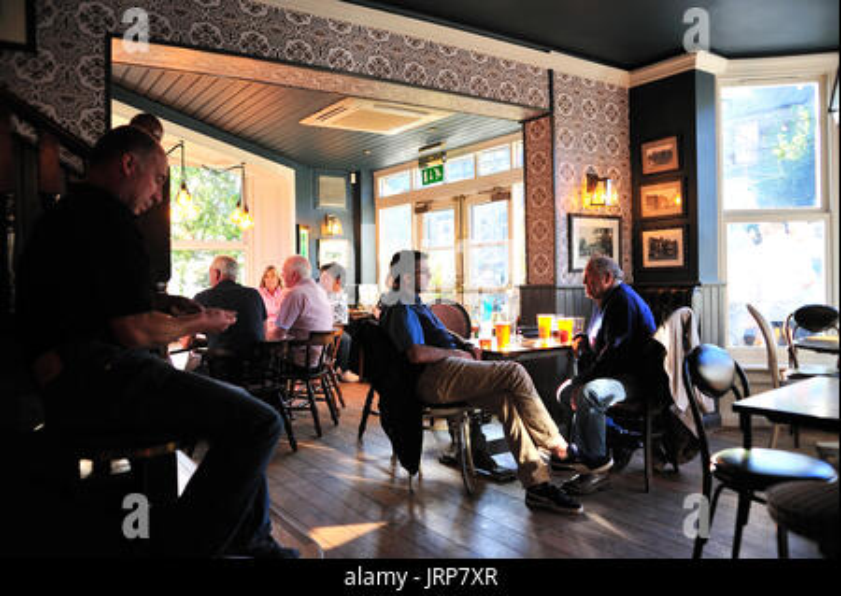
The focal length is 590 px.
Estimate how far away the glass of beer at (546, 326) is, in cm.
391.8
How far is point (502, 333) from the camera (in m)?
3.596
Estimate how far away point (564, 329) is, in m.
3.797
